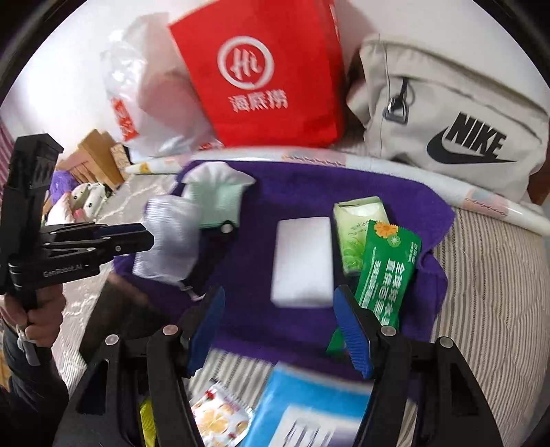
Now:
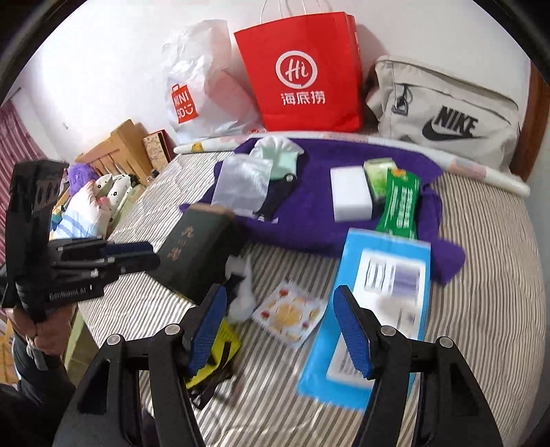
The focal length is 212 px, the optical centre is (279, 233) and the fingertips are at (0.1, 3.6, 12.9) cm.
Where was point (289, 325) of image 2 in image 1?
[215, 431]
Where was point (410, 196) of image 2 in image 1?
[400, 274]
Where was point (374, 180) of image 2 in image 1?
[345, 241]
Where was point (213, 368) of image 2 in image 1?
out of view
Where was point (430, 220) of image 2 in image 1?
[425, 314]
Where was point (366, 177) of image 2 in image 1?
[334, 234]
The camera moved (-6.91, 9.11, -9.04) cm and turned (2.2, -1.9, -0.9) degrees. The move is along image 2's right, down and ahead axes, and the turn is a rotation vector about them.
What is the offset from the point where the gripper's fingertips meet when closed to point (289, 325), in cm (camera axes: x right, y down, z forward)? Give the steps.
Match in image 1: (215, 431)
Lens distortion: too large to triangulate
Depth by eye ≈ 21.1 cm
Right of the camera ≈ 1.0 cm
Down from the camera ≈ 9.8 cm
From the fingertips = (right, down, depth) - fingertips = (1.0, 9.8, 21.1) - (0.1, 3.6, 12.9) = (0.9, 6.2, 8.2) cm
Between the fingers? no
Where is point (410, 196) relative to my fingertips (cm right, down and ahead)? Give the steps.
Match in image 1: (400, 274)
Lens distortion: too large to triangulate
Depth by eye ≈ 23.8 cm
Right of the camera ≈ 17.3 cm
Down from the camera ≈ -4.9 cm
From the fingertips = (right, down, depth) - fingertips = (17.3, -4.9, 23.8) - (0.1, 3.6, 12.9) = (17.2, -8.5, 10.9) cm
Between the fingers? no
